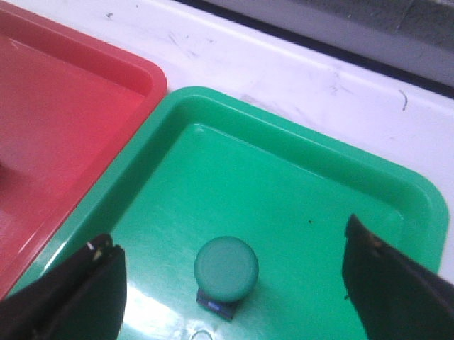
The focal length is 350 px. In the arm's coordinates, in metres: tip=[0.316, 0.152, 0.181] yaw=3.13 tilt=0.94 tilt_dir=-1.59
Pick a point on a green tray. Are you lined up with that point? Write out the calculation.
Green tray: pixel (215, 166)
Going straight down, the gripper lands at: (231, 331)
Offset right in the image ≈ -0.014 m
Offset up in the image ≈ 0.137 m
Image right, in the arm's axes = (cos(yaw), sin(yaw)) = (cos(3.13), sin(3.13)) = (-1.000, 0.012)
Image up, in the arm's axes = (-sin(yaw), cos(yaw)) = (-0.012, -1.000)
Move = offset right × image right + offset up × image up = -0.014 × (-1.000, 0.012) + 0.137 × (-0.012, -1.000) = (0.012, -0.137) m
Goal = tip + move = (0.316, 0.152) + (0.012, -0.137) = (0.328, 0.015) m
Length of the move = √(0.012² + (-0.137)²) = 0.138 m
Lined up (within 0.02 m)? 0.138 ≥ 0.02, so no
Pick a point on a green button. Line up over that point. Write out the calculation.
Green button: pixel (225, 265)
Going straight down, the gripper lands at: (231, 331)
Offset right in the image ≈ -0.003 m
Offset up in the image ≈ 0.025 m
Image right, in the arm's axes = (cos(yaw), sin(yaw)) = (cos(3.13), sin(3.13)) = (-1.000, 0.012)
Image up, in the arm's axes = (-sin(yaw), cos(yaw)) = (-0.012, -1.000)
Move = offset right × image right + offset up × image up = -0.003 × (-1.000, 0.012) + 0.025 × (-0.012, -1.000) = (0.003, -0.025) m
Goal = tip + move = (0.316, 0.152) + (0.003, -0.025) = (0.319, 0.127) m
Length of the move = √(0.003² + (-0.025)²) = 0.025 m
Lined up before moving (within 0.02 m)? 0.025 ≥ 0.02, so no
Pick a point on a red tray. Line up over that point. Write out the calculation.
Red tray: pixel (78, 95)
Going straight down, the gripper lands at: (231, 331)
Offset right in the image ≈ -0.154 m
Offset up in the image ≈ 0.218 m
Image right, in the arm's axes = (cos(yaw), sin(yaw)) = (cos(3.13), sin(3.13)) = (-1.000, 0.012)
Image up, in the arm's axes = (-sin(yaw), cos(yaw)) = (-0.012, -1.000)
Move = offset right × image right + offset up × image up = -0.154 × (-1.000, 0.012) + 0.218 × (-0.012, -1.000) = (0.151, -0.220) m
Goal = tip + move = (0.316, 0.152) + (0.151, -0.220) = (0.467, -0.068) m
Length of the move = √(0.151² + (-0.220)²) = 0.267 m
Lined up before moving (within 0.02 m)? 0.267 ≥ 0.02, so no
